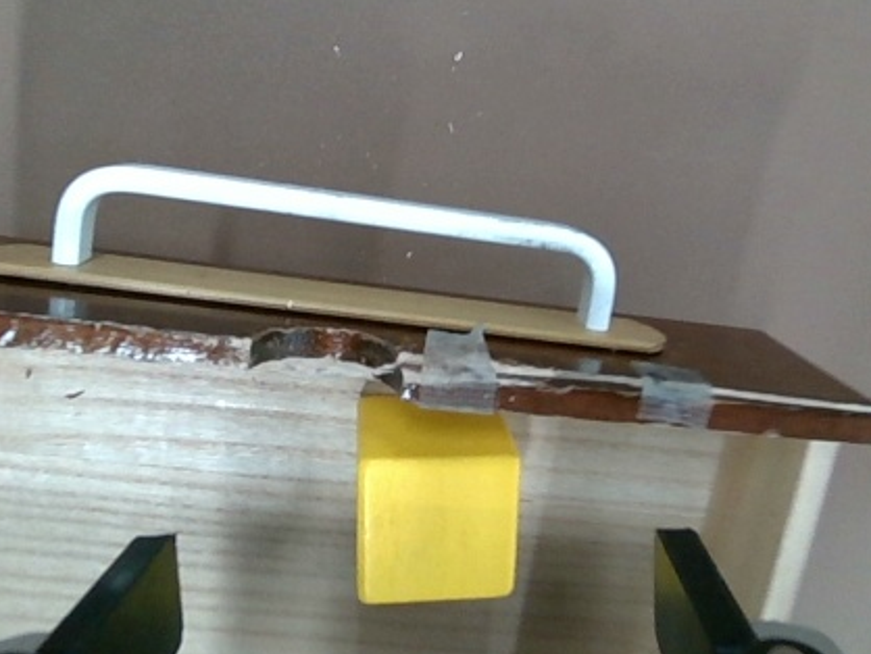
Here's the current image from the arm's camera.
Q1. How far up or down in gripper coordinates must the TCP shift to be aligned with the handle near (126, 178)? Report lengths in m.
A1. 0.073 metres up

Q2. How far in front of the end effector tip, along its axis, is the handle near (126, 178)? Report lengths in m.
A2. about 0.070 metres

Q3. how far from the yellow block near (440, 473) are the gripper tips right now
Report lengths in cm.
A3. about 7.3 centimetres

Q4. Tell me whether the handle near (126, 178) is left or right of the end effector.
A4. left

